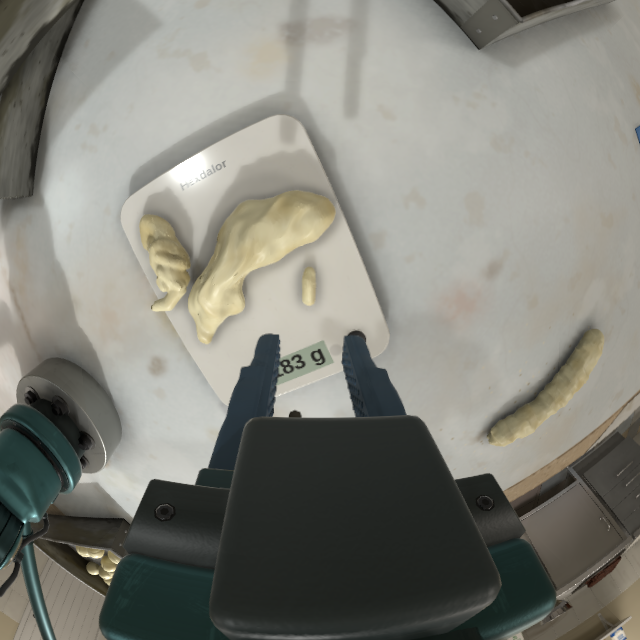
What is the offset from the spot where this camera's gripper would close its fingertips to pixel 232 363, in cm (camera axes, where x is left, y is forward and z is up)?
(7.2, 9.3, -2.3)

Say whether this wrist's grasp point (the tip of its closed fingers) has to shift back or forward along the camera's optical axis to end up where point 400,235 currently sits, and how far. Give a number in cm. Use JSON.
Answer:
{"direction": "forward", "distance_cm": 8.0}

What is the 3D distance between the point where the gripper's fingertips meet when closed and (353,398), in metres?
0.05

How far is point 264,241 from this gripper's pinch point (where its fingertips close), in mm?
79

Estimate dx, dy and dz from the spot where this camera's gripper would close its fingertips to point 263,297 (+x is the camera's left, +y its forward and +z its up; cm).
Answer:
(4.1, 7.4, 3.4)

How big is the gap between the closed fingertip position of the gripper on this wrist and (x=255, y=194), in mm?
127

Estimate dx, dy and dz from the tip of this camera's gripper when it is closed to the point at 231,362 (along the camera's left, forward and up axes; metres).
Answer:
(0.073, 0.092, -0.022)

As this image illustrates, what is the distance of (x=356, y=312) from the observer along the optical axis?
0.25 metres

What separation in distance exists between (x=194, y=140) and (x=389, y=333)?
0.24 m

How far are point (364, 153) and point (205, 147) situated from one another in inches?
5.18

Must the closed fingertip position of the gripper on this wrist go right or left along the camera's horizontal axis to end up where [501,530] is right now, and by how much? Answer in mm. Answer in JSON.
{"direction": "right", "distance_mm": 42}

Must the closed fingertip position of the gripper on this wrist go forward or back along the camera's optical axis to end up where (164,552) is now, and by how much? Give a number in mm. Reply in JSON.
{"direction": "back", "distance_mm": 129}

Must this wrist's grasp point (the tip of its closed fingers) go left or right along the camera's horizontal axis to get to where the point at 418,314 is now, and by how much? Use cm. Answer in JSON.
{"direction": "right", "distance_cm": 9.7}

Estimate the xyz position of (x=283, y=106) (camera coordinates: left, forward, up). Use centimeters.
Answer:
(3.0, 20.5, 17.3)

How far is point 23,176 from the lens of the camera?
17.9cm

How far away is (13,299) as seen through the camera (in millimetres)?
238

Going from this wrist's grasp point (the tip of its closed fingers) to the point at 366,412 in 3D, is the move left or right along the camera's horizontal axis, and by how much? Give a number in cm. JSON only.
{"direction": "right", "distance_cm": 2.1}

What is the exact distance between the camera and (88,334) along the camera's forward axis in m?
0.26

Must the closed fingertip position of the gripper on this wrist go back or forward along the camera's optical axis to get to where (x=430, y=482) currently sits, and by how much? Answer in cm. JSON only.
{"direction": "back", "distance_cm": 13.3}

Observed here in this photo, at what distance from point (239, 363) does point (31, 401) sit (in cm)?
26.1
